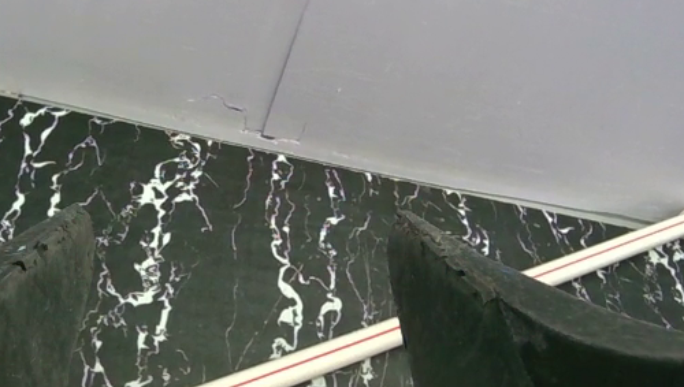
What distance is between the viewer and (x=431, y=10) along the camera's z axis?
22.60 inches

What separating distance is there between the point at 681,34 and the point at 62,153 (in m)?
0.63

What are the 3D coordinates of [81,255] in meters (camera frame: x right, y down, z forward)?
(-0.062, 0.015, 0.135)

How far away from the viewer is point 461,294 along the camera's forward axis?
0.10m

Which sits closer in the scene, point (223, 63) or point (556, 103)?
point (223, 63)

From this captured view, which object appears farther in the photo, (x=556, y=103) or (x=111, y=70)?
(x=556, y=103)

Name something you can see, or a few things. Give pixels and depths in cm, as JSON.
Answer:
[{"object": "base pipe", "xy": [296, 363], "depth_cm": 51.1}]

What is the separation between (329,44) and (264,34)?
0.07m

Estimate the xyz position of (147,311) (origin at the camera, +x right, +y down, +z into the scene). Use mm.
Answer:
(-173, 105, 514)

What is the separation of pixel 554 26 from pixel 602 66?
79 millimetres

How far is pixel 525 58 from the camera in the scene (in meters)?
0.62

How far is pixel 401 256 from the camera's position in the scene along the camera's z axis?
141 millimetres

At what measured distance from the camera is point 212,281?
554 mm

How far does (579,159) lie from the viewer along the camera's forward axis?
29.24 inches

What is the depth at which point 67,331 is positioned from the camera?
0.12 metres

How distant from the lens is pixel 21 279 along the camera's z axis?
0.314 feet

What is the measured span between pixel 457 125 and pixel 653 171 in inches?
10.08

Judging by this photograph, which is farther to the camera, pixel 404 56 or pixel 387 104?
pixel 387 104
